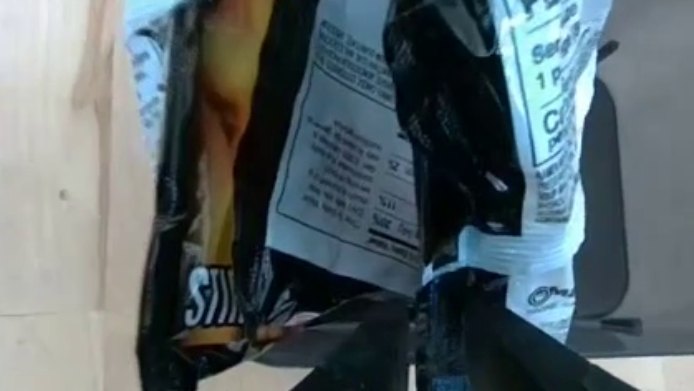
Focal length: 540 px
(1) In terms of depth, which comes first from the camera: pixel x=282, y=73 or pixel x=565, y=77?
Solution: Pixel x=565, y=77
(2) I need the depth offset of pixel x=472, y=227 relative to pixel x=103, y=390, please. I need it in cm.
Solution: -9.5 centimeters
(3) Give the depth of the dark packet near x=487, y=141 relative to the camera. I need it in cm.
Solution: 8.0 centimeters
